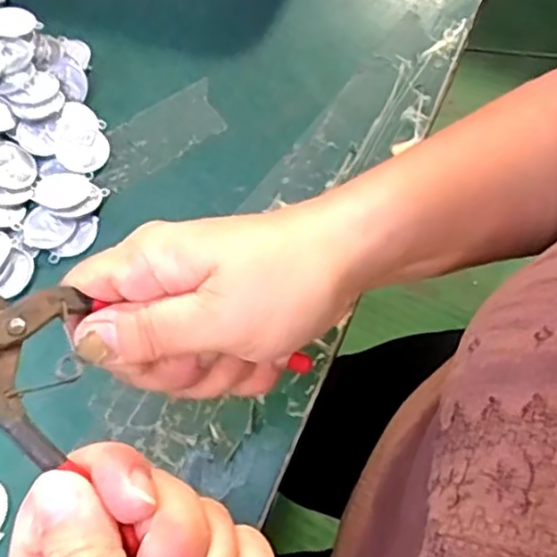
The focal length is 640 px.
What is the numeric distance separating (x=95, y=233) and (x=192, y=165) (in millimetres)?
67

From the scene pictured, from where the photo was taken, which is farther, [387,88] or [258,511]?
[387,88]

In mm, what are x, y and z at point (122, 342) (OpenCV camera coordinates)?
(-52, 21, 222)

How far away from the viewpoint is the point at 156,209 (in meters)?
0.368

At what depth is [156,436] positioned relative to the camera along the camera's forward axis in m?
0.318

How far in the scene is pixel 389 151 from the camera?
37.5cm

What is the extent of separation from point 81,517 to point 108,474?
0.041 feet

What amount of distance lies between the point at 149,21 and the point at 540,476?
0.367 m

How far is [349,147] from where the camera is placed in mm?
374

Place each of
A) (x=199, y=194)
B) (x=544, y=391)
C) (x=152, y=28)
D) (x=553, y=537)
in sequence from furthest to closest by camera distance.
(x=152, y=28), (x=199, y=194), (x=544, y=391), (x=553, y=537)

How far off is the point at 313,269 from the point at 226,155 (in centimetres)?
17.8

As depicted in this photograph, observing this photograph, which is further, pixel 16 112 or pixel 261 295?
pixel 16 112

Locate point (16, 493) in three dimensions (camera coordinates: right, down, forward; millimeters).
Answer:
(-120, 97, 314)

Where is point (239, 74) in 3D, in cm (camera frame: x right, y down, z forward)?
(-2.5, -13.1, 40.1)

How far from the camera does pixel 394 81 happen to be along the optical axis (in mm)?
393

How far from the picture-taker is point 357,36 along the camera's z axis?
40.3cm

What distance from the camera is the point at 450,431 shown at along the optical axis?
9.77 inches

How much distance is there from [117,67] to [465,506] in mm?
332

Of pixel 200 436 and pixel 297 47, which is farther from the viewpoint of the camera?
pixel 297 47

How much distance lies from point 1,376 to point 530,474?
164 millimetres

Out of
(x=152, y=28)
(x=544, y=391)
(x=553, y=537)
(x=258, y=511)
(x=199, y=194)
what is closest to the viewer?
(x=553, y=537)

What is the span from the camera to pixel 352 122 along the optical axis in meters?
0.381

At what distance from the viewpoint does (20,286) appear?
13.87 inches
